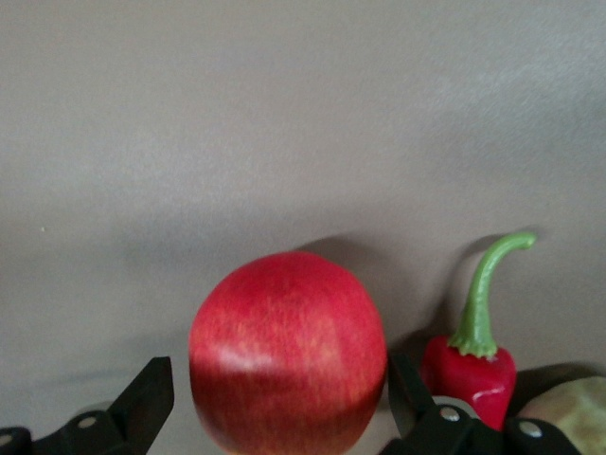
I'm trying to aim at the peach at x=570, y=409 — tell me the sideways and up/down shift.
right 4.4 inches and down 0.2 inches
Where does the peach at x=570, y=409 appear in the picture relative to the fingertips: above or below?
below
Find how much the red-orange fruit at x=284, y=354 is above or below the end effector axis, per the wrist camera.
up 1.0 inches
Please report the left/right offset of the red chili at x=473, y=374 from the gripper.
right 3.0 inches
